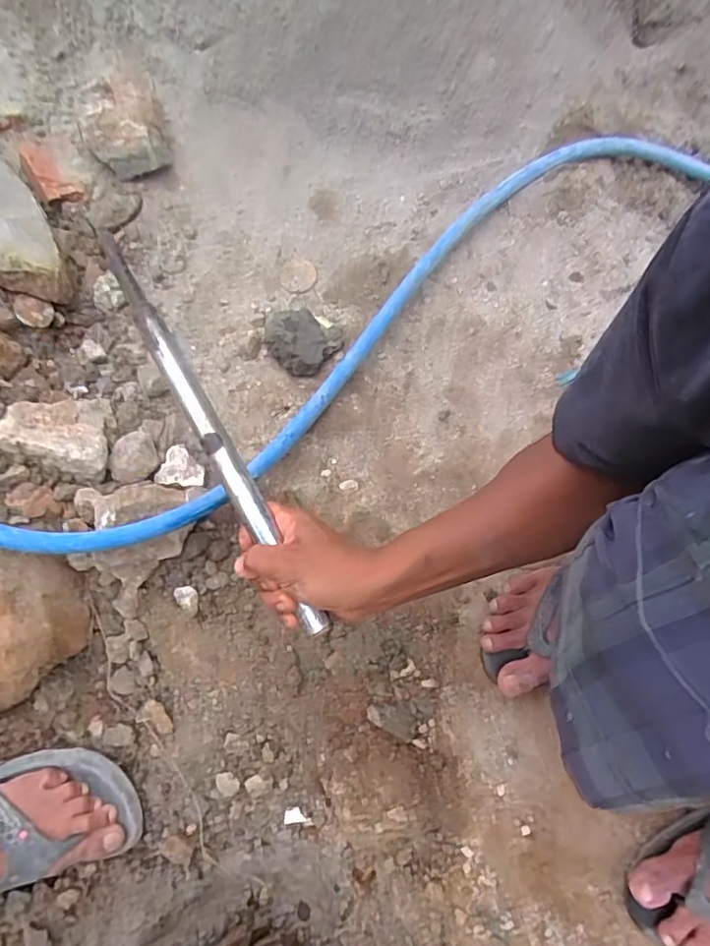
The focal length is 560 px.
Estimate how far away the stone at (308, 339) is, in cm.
76.8
